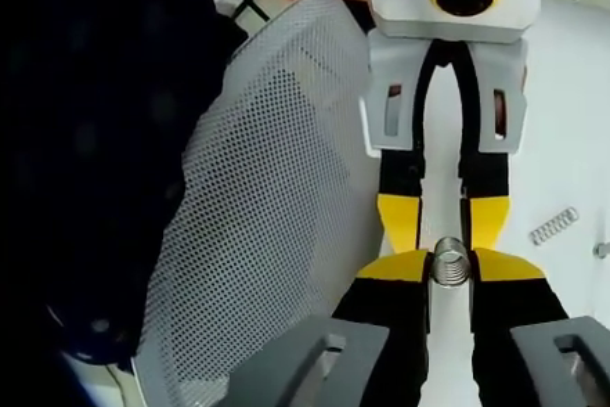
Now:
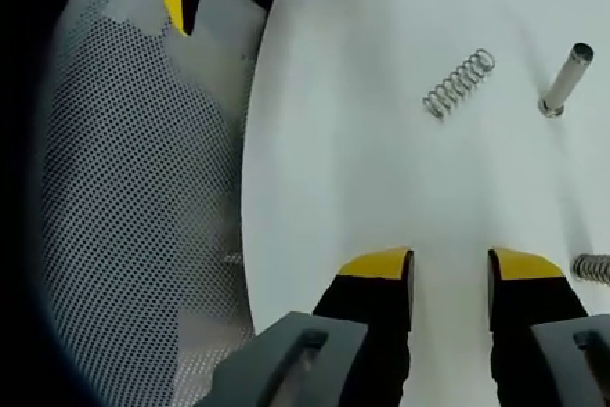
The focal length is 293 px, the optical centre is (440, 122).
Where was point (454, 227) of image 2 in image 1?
hidden
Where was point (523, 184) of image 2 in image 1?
[571, 296]
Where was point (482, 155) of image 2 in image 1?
[554, 275]
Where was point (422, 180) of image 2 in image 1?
hidden
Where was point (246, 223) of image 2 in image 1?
hidden
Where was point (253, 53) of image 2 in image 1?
hidden
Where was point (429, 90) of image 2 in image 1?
[534, 226]
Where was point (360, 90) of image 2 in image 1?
hidden
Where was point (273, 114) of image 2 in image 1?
hidden
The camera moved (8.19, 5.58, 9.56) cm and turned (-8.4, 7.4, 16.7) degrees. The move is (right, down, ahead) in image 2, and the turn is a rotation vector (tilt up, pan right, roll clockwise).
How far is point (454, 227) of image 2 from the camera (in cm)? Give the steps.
Same point in image 1: hidden, so can't triangulate
Depth ~ 14.7 cm
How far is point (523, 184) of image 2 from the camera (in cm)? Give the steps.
Same point in image 1: (571, 296)
Lens distortion: too large to triangulate
Depth ~ 15.5 cm
